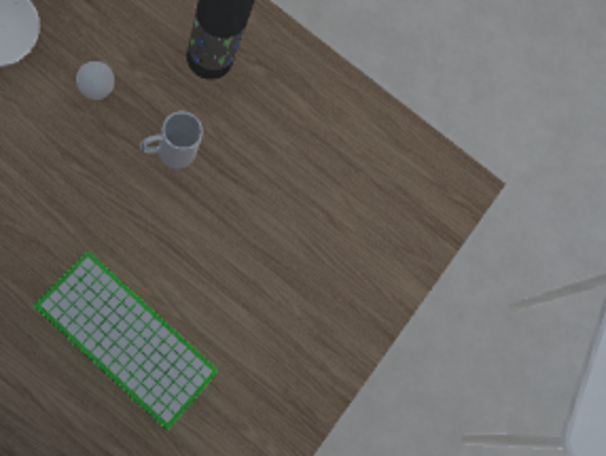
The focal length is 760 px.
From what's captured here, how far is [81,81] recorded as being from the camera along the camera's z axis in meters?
1.276

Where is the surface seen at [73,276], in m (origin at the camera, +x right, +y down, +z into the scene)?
(-0.383, 0.081, 1.223)

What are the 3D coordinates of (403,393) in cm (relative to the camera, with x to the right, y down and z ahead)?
(24.9, 42.2, 197.9)

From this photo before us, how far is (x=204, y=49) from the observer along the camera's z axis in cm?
129.8

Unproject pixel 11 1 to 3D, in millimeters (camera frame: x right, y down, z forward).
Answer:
(-524, -409, 1314)

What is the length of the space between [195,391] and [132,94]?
1.775ft

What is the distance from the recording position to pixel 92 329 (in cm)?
121.0

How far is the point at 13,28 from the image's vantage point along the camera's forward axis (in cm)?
132.0

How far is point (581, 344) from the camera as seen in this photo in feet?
7.018

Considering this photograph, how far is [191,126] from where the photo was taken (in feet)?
4.262

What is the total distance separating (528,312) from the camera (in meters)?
2.125

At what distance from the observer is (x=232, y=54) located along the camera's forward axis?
1327 mm

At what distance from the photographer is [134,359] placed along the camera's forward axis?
1.215 m
